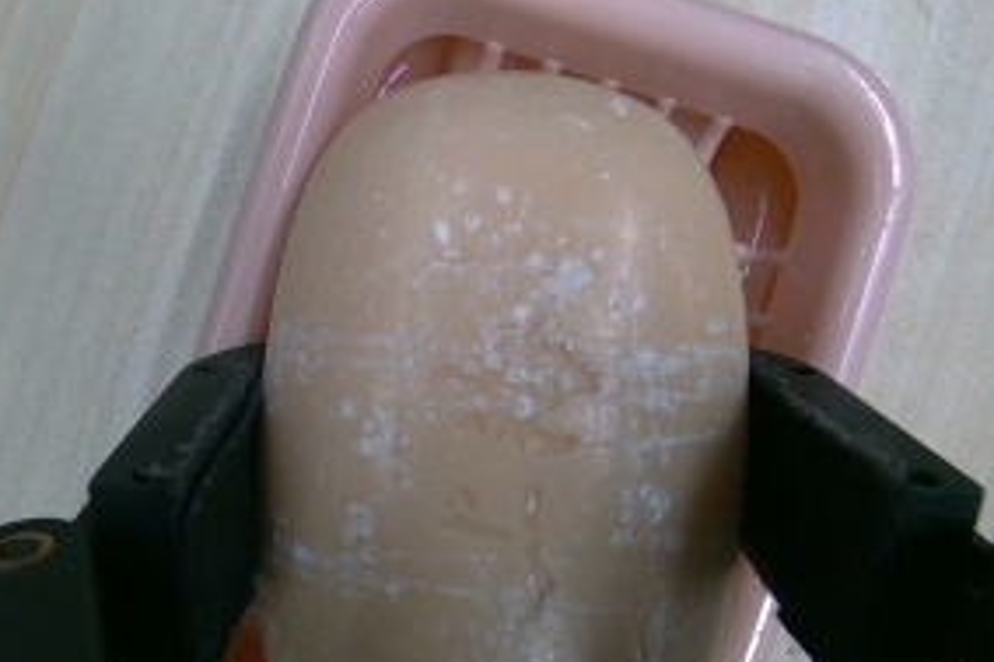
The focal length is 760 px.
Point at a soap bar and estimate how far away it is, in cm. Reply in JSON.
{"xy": [505, 373], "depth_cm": 7.4}
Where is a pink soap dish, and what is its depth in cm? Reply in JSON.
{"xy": [449, 1], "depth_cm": 10.5}
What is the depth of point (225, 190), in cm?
13.1
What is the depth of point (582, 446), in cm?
7.4
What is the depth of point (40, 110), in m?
0.131
